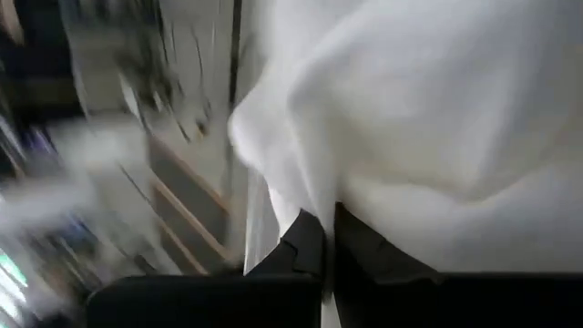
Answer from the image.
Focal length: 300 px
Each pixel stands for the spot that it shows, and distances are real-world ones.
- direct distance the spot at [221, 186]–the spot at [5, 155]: 1.6 m.
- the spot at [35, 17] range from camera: 2.0 m.
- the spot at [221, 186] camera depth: 2.3 m.
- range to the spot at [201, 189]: 2.6 m.
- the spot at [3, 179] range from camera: 2.2 m.
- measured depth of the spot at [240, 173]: 2.1 m.
